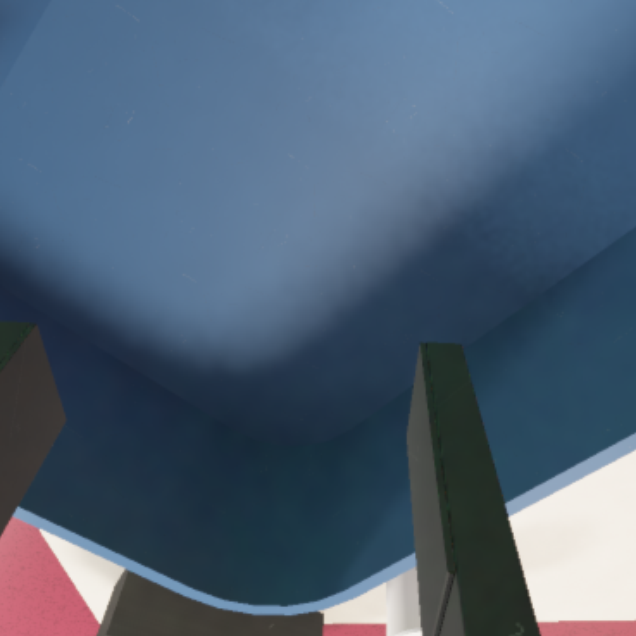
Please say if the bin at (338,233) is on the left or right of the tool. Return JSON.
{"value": "right"}

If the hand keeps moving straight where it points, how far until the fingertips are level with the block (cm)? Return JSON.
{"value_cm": 6.4}

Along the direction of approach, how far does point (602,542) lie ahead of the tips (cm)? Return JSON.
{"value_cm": 8.4}

